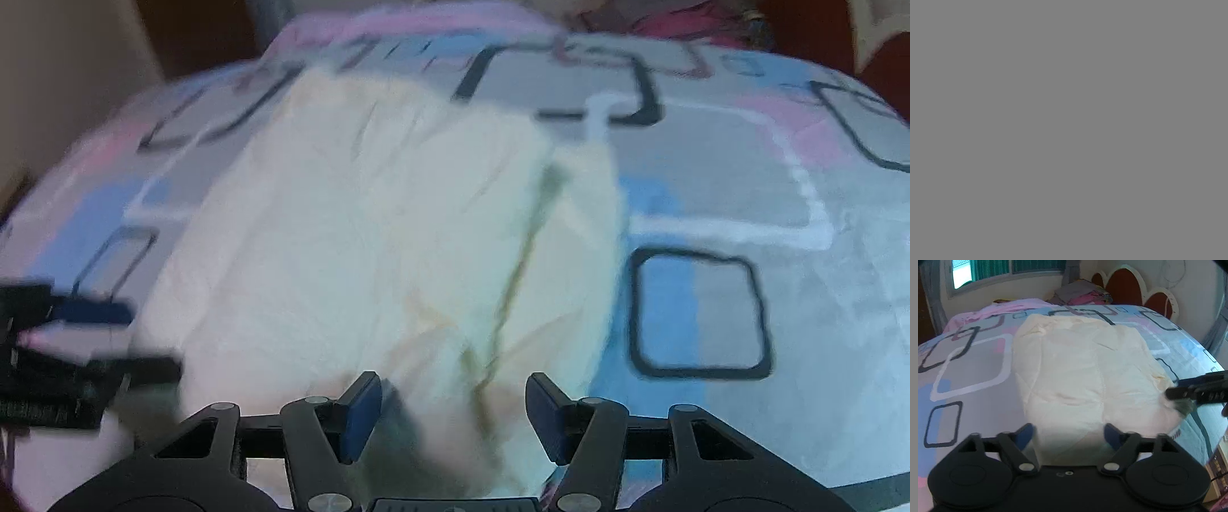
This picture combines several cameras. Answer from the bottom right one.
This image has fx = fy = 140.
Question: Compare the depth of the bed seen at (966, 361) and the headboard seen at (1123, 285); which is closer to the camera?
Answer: bed

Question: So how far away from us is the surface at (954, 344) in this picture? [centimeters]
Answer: 38.9

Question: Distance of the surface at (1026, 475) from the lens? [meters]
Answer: 0.055

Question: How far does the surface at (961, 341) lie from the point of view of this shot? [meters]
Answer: 0.401

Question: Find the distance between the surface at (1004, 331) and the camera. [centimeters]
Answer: 43.8

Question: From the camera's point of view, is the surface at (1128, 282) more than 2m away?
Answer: nope

